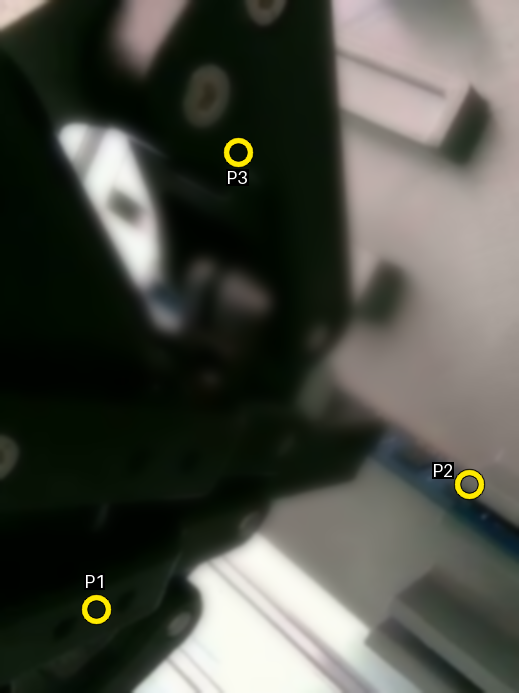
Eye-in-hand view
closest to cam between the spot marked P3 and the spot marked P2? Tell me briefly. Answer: Looks like the spot marked P3.
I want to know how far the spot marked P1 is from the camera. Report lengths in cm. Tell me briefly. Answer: Approximately 9 centimetres.
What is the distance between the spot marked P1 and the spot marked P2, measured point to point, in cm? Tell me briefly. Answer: It comes to 9 centimetres.
